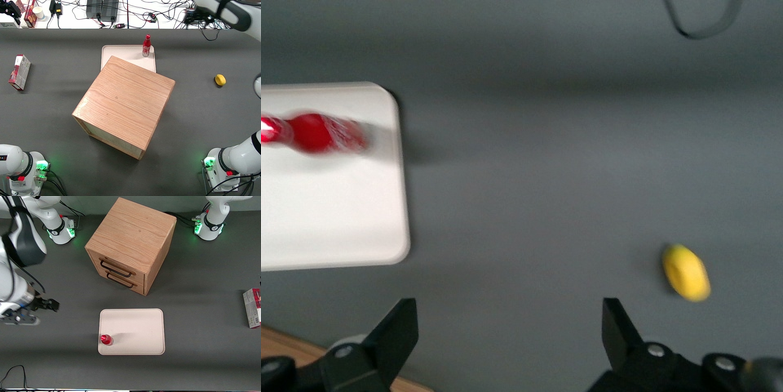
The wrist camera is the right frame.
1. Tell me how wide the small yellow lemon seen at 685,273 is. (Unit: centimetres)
5.8
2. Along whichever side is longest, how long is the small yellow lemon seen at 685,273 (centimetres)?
8.8
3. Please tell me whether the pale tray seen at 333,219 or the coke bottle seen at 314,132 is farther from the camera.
pale tray
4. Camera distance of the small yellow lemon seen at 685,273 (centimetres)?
45.5
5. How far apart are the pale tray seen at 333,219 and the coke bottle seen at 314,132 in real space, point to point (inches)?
6.8
